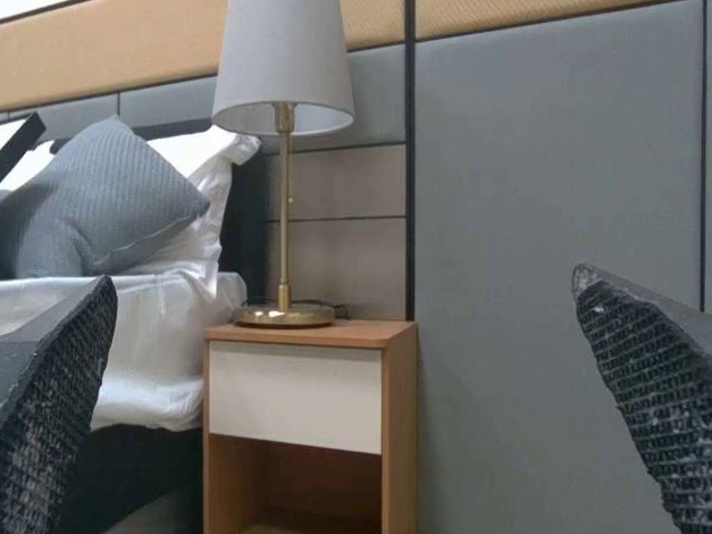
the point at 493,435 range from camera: 1.199 m
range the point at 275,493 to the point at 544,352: 0.655 m
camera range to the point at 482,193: 1.183 m
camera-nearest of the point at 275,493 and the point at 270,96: the point at 270,96
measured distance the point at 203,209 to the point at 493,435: 0.713 m
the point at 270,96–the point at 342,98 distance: 0.155 m
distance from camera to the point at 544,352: 1.155 m
